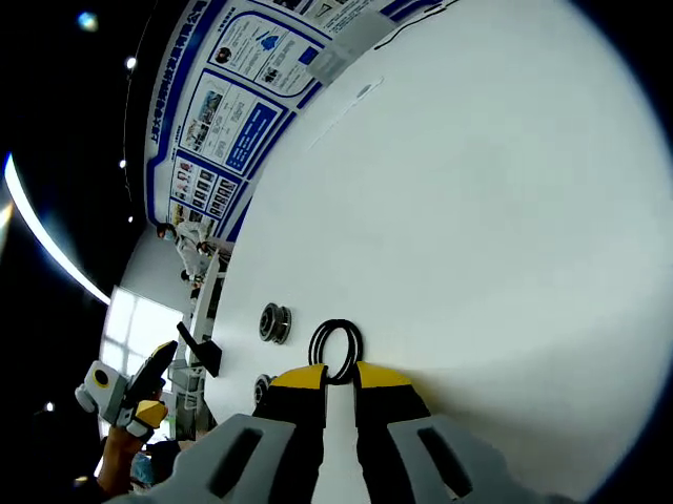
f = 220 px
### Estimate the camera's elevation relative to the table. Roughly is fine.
around 10 centimeters

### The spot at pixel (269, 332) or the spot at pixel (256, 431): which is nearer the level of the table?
the spot at pixel (269, 332)

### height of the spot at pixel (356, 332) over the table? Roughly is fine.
around 0 centimeters

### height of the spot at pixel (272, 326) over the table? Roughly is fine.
around 2 centimeters

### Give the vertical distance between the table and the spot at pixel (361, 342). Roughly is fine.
around 0 centimeters

